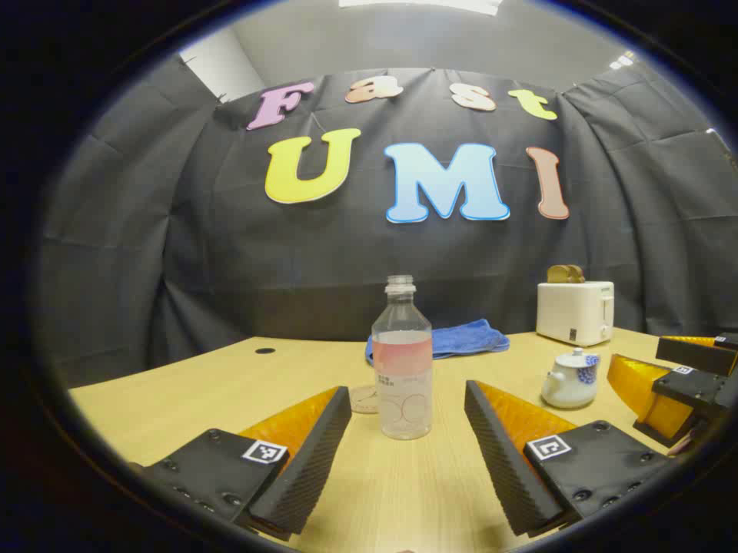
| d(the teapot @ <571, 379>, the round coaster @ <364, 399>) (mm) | 306 |
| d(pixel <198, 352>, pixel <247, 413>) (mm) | 724 |
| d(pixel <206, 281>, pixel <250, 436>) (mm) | 902 |
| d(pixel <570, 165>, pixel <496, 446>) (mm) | 1098 |
